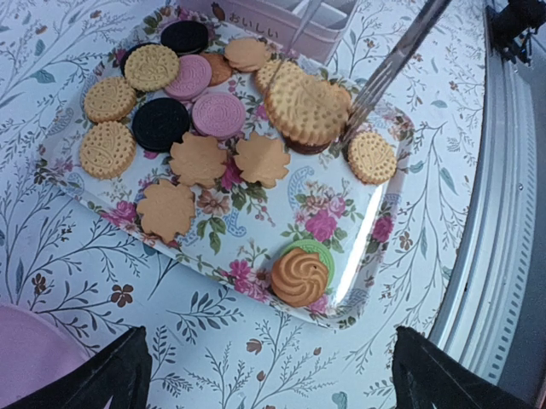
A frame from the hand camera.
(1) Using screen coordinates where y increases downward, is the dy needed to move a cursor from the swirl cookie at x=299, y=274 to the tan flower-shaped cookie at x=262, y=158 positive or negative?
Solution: Negative
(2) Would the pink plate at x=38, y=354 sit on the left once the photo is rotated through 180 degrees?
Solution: No
